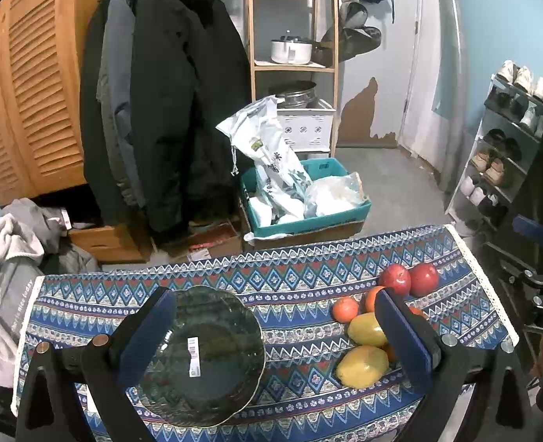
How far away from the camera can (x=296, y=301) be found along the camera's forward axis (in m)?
0.437

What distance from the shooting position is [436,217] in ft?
3.858

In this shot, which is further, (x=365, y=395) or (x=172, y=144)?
(x=172, y=144)

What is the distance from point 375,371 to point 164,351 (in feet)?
1.158

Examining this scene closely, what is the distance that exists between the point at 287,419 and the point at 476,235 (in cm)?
133.4

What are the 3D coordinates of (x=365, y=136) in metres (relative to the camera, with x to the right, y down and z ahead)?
(0.745, -0.669, 1.736)

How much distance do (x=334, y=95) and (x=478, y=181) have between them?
0.925 m

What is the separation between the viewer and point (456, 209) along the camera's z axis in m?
1.133

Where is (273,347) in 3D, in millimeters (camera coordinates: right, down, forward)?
(2, 207, 357)

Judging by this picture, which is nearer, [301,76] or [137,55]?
[137,55]

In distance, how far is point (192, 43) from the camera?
468mm

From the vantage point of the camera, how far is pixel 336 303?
40.6 centimetres

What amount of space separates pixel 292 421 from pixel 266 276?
0.278 meters

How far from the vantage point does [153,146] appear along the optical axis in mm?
495

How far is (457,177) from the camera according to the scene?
1.217 meters

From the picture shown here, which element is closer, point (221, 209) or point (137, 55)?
point (137, 55)

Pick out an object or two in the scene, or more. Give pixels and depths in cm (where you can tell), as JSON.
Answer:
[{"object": "glass bowl", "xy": [213, 354]}, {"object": "counter", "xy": [294, 279], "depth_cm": 47.1}]

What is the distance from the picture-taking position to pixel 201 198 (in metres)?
0.727
